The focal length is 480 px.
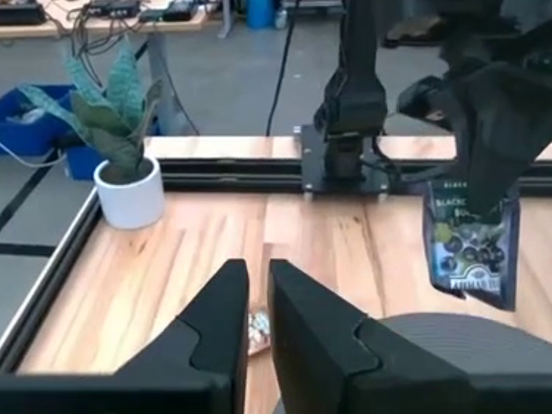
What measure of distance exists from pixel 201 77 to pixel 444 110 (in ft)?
10.874

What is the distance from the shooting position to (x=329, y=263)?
616mm

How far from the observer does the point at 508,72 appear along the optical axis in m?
0.262

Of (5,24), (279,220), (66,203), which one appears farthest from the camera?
(66,203)

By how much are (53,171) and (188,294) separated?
7.150 ft

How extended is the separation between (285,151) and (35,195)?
1857mm

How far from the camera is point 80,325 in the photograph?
52.8cm

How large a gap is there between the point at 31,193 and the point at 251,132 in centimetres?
123.4

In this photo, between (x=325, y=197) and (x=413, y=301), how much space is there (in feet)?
0.739

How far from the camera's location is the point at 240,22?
4484mm

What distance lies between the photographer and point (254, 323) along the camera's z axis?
0.523m

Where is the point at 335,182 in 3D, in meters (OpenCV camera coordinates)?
(0.086, -0.036, 0.725)

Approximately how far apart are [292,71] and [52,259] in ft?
10.188

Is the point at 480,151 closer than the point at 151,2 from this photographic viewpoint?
Yes

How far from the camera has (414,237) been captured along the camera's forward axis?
0.657 meters

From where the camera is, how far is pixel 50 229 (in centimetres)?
202.6

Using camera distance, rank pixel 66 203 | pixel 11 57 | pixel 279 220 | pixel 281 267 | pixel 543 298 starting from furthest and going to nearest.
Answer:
pixel 11 57 > pixel 66 203 > pixel 279 220 > pixel 543 298 > pixel 281 267

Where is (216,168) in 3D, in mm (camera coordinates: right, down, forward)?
(-99, -64, 776)

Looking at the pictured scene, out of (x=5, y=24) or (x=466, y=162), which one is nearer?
(x=466, y=162)

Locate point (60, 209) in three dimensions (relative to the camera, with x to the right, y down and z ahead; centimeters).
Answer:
(-102.3, 1.1, 215.3)

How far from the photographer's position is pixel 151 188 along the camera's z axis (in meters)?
0.657

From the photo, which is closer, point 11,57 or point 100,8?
point 100,8

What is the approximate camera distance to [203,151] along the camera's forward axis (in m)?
0.836
